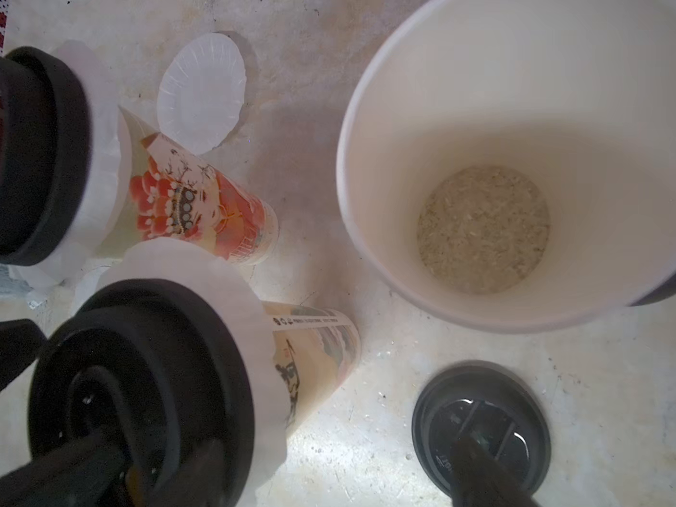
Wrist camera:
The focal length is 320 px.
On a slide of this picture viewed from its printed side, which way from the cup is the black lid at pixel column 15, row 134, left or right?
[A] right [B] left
B
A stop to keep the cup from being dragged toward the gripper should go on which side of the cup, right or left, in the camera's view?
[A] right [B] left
B
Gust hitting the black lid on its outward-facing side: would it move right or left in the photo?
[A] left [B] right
B
